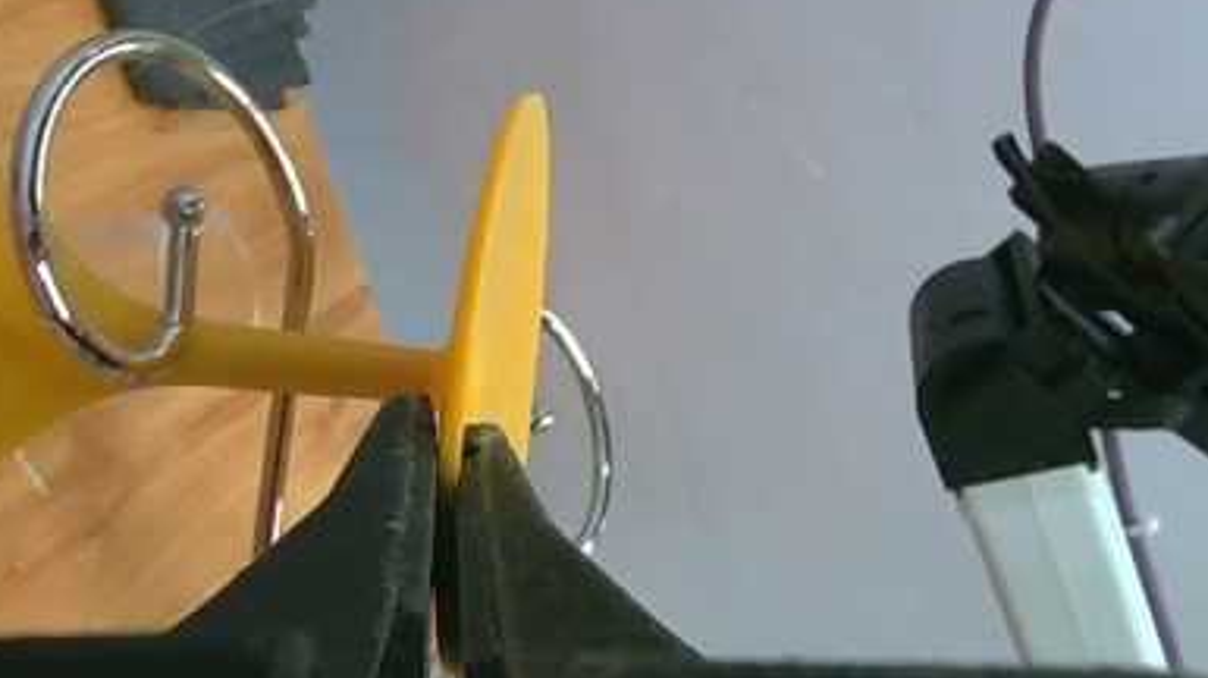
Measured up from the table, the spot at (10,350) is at 12.3 inches.
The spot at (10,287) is 12.3 inches above the table.
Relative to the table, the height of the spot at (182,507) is 0.0 inches.
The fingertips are 14.2 inches off the table.
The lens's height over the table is 16.7 inches.
